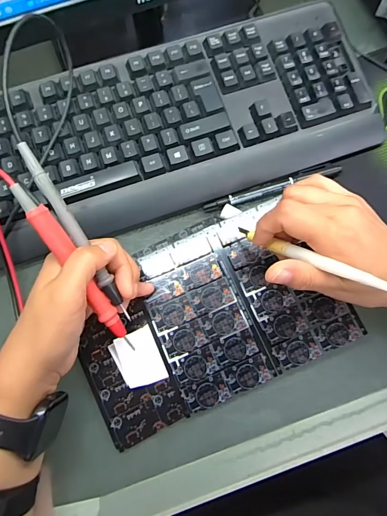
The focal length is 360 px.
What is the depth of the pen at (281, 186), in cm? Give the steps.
Edges: (205, 209), (341, 168)
Real size across the line of sight ≈ 13.9 cm
Apparent size = √((341 − 205)² + (209 − 168)²) = 142 px
Distance = focal length × real size / apparent size = 360 × 13.9 / 142 = 35.2 cm
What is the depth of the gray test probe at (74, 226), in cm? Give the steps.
Edges: (18, 143), (130, 319)
Real size across the line of sight ≈ 14.9 cm
Apparent size = √((130 − 18)² + (319 − 143)²) = 209 px
Distance = focal length × real size / apparent size = 360 × 14.9 / 209 = 25.7 cm
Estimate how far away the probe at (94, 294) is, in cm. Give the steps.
Edges: (16, 183), (134, 349)
Real size across the line of sight ≈ 14.6 cm
Apparent size = √((134 − 16)² + (349 − 183)²) = 204 px
Distance = focal length × real size / apparent size = 360 × 14.6 / 204 = 25.8 cm
